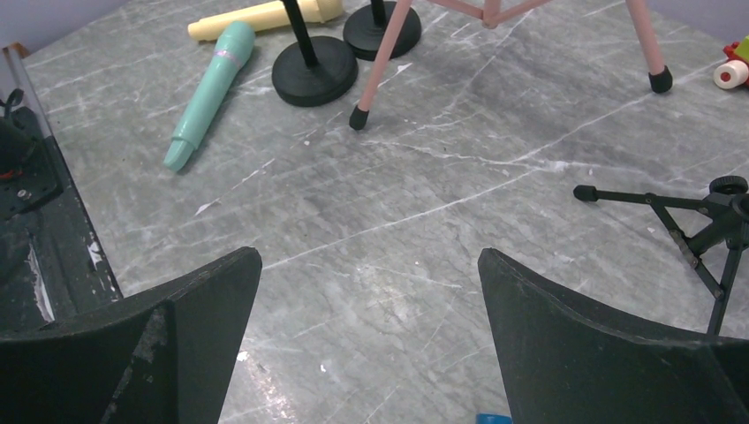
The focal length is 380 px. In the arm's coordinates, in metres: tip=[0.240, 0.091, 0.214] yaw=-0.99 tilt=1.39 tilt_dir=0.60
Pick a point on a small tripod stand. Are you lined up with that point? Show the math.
Small tripod stand: pixel (724, 207)
Spot straight below the gripper: (409, 351)
Offset right in the image ≈ 0.235 m
Offset up in the image ≈ 0.078 m
Image right, in the arm's axes = (cos(yaw), sin(yaw)) = (cos(-0.99), sin(-0.99)) = (0.549, -0.836)
Image up, in the arm's axes = (-sin(yaw), cos(yaw)) = (0.836, 0.549)
Move = offset right × image right + offset up × image up = 0.235 × (0.549, -0.836) + 0.078 × (0.836, 0.549) = (0.194, -0.154) m
New position = tip + move = (0.240, 0.091) + (0.194, -0.154) = (0.434, -0.063) m
Length of the move = √(0.194² + (-0.154)²) = 0.248 m
Lined up (within 0.02 m)? 0.248 ≥ 0.02, so no
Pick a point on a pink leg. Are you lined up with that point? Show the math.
Pink leg: pixel (357, 121)
Spot straight below the gripper: (409, 351)
Offset right in the image ≈ -0.050 m
Offset up in the image ≈ 0.253 m
Image right, in the arm's axes = (cos(yaw), sin(yaw)) = (cos(-0.99), sin(-0.99)) = (0.549, -0.836)
Image up, in the arm's axes = (-sin(yaw), cos(yaw)) = (0.836, 0.549)
Move = offset right × image right + offset up × image up = -0.050 × (0.549, -0.836) + 0.253 × (0.836, 0.549) = (0.184, 0.181) m
New position = tip + move = (0.240, 0.091) + (0.184, 0.181) = (0.424, 0.272) m
Length of the move = √(0.184² + 0.181²) = 0.258 m
Lined up (within 0.02 m)? 0.258 ≥ 0.02, so no
